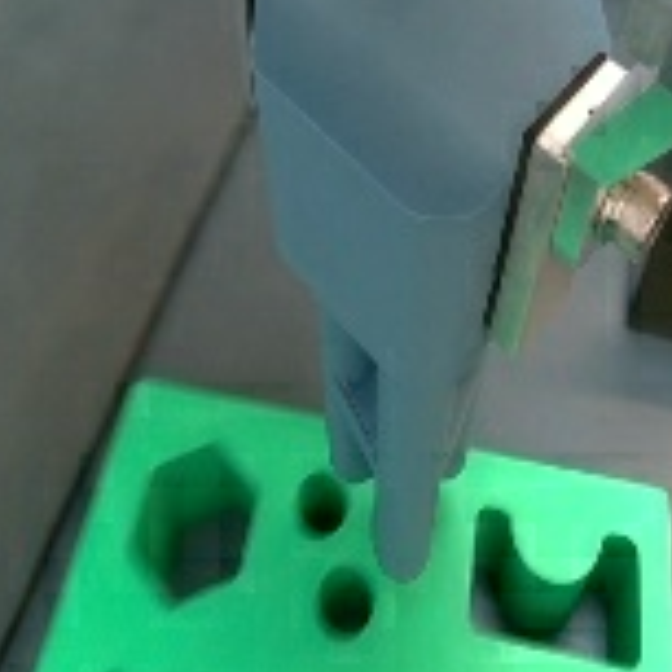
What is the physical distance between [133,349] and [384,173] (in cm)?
28.8

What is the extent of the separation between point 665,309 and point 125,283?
11.29 inches

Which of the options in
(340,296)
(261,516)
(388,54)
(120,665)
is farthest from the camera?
(261,516)

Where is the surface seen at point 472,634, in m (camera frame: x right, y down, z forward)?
(0.051, 0.083, 0.255)

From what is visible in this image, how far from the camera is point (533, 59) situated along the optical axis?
0.126 meters

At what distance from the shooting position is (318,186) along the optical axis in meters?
0.140

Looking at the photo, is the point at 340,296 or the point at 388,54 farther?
the point at 340,296

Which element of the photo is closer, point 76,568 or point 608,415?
point 76,568

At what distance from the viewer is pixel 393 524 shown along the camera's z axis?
0.214 metres

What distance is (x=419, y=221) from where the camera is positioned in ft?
0.395

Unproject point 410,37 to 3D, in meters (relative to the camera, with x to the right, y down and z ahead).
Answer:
(0.014, -0.043, 0.130)

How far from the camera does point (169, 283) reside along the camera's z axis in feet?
1.330

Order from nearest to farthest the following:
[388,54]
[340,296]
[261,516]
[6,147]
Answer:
1. [388,54]
2. [340,296]
3. [261,516]
4. [6,147]

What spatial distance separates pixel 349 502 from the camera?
0.282 m

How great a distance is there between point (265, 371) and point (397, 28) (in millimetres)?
253

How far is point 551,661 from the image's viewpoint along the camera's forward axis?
249mm

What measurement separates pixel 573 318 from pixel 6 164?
11.63 inches

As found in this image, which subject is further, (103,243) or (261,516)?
(103,243)

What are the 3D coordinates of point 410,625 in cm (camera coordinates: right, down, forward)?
(2.8, 8.1, 25.9)

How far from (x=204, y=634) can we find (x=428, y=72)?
0.195 meters

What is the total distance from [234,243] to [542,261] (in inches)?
12.01

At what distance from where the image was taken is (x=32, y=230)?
0.340m

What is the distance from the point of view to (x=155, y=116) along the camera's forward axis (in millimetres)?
404
